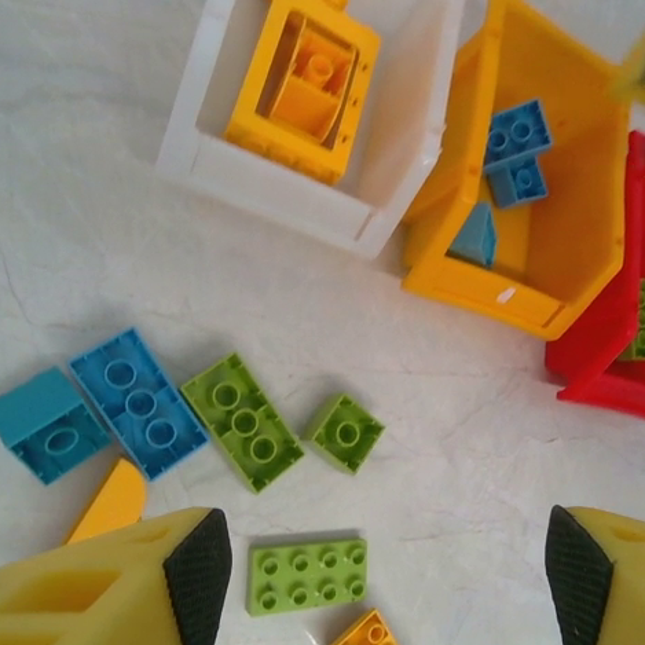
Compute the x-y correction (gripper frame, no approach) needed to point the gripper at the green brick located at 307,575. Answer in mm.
40 millimetres left, 162 millimetres down
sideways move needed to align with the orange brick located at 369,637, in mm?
8 millimetres left
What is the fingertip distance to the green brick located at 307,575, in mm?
209 millimetres
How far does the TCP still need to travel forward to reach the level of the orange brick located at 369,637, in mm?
111 millimetres
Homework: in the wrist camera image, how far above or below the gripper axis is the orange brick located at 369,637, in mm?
190 millimetres down
